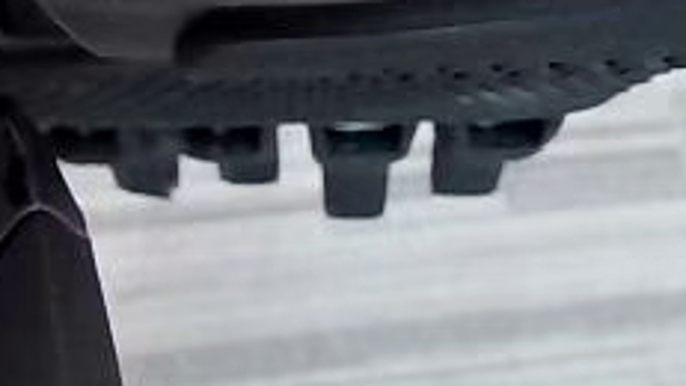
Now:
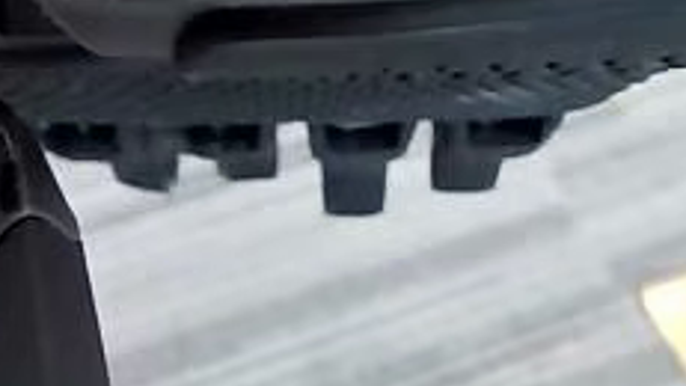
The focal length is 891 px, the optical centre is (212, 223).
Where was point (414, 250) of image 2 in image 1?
[567, 302]
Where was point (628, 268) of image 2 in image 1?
out of view
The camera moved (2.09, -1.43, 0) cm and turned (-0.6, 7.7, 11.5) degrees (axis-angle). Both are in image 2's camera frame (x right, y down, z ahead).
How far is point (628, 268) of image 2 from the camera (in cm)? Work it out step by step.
Same point in image 1: out of view, so can't triangulate
Depth: about 68.9 cm
